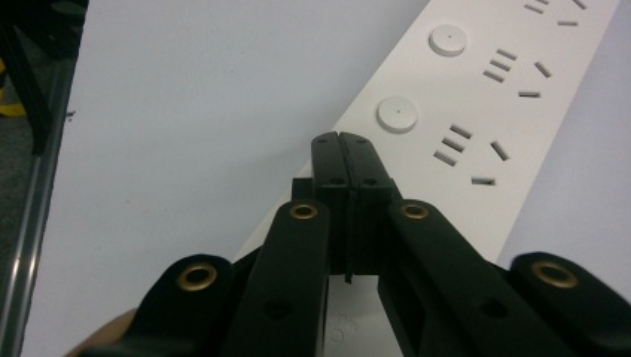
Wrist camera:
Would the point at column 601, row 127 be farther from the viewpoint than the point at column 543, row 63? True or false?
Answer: true
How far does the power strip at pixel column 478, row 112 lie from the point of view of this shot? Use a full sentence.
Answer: Relative to the camera, the power strip at pixel column 478, row 112 sits at a depth of 4.8 in.
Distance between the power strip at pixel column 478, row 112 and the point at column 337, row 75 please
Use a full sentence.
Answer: The distance from the power strip at pixel column 478, row 112 to the point at column 337, row 75 is 2.9 in.
